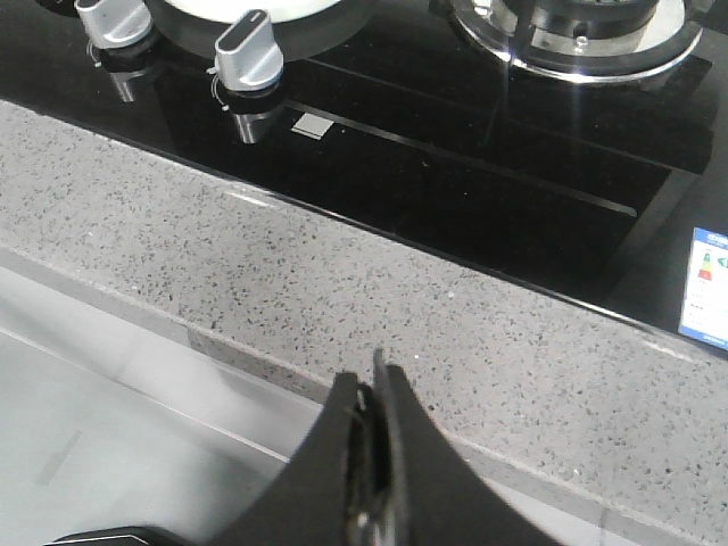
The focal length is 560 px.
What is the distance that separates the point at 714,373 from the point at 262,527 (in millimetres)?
268

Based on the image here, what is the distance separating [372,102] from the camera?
347mm

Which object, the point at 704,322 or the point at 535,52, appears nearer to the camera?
the point at 704,322

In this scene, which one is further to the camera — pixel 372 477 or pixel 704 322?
pixel 704 322

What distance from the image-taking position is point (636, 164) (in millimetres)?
321

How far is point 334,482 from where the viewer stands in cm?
7.2

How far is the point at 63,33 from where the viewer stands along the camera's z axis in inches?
14.87

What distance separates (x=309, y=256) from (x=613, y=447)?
168mm

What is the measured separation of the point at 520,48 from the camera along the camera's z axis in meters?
0.360

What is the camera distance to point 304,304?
28.1 cm

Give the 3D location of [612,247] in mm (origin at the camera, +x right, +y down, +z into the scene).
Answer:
(131, -6, 293)

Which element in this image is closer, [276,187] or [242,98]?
[276,187]

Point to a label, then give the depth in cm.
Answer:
[708, 288], 28.0 cm

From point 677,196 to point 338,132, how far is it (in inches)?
7.59

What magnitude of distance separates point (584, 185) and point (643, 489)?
15.8cm

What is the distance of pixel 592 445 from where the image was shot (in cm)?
24.6

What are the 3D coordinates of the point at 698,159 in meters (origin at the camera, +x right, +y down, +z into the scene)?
(0.194, -0.057, 0.323)

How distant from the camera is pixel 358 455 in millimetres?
90
